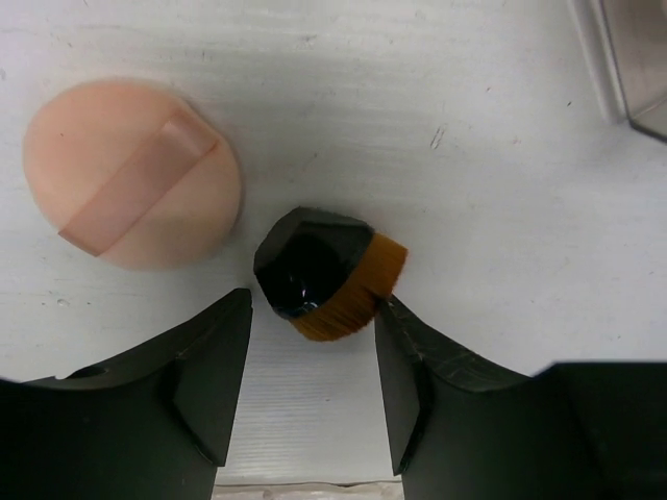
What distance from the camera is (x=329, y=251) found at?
119mm

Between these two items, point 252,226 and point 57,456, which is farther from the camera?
point 252,226

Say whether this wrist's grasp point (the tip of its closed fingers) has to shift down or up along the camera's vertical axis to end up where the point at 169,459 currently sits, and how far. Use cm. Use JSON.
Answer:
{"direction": "down", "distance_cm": 2.2}

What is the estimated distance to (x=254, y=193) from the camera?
132mm

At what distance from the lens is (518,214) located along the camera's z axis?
0.479ft

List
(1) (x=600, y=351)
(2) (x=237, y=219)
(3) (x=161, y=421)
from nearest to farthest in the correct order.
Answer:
(3) (x=161, y=421), (2) (x=237, y=219), (1) (x=600, y=351)

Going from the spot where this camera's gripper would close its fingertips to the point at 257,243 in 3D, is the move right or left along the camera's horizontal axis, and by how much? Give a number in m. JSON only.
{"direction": "left", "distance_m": 0.018}

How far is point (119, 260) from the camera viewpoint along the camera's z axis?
0.13m

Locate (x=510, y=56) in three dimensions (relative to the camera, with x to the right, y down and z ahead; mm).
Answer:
(53, -57, 117)

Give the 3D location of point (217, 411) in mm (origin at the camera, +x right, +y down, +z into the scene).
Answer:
(-28, 41, 106)

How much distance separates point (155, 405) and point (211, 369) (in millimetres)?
31

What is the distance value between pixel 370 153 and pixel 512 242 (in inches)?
2.61

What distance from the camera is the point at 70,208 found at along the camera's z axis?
12.0 cm

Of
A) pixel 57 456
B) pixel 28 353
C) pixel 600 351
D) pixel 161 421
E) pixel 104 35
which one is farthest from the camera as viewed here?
pixel 600 351

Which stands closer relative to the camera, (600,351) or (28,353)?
(28,353)

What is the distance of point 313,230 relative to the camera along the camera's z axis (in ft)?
0.39

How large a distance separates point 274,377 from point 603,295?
0.15 meters

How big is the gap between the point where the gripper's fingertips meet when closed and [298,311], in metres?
0.02

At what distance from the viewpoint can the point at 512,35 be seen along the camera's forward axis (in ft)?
0.37

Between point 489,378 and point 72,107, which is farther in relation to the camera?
point 72,107

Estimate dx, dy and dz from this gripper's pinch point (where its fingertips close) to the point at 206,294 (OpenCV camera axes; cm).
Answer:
(-3.9, -0.2, 0.2)

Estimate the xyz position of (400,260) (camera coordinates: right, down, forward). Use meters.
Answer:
(0.024, 0.002, 0.132)

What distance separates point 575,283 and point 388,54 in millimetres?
121

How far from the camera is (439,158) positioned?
5.19 inches

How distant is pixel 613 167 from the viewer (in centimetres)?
13.9

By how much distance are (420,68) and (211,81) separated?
5.9 centimetres

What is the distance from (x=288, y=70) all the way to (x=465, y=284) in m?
0.10
